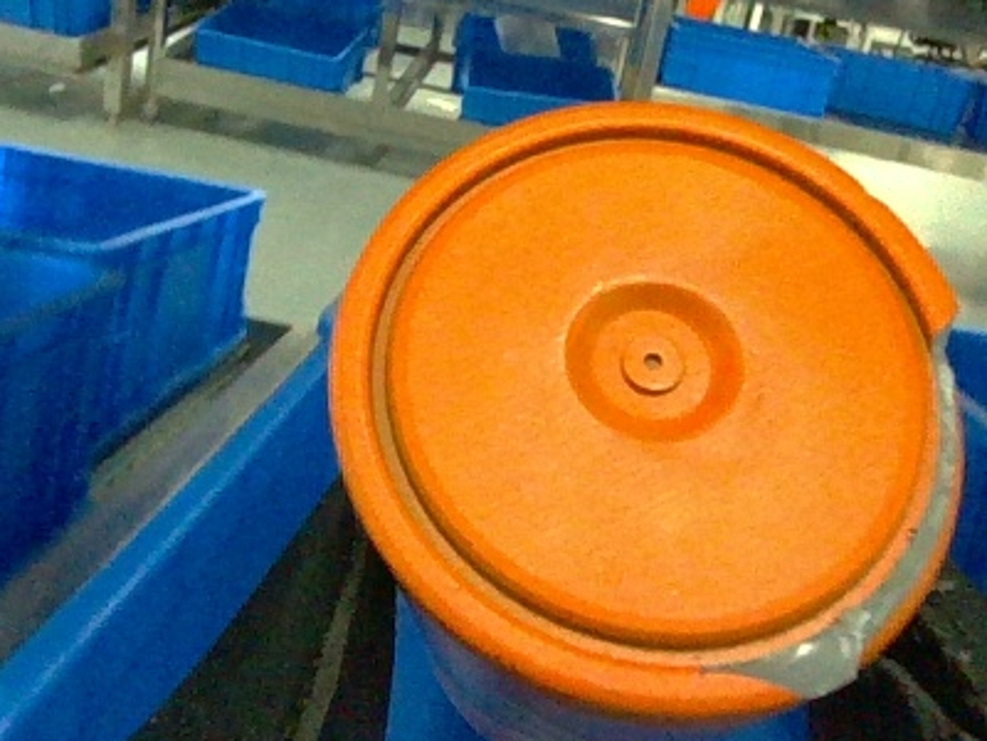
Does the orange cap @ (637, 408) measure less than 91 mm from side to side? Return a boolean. true
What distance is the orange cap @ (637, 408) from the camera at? around 66 mm
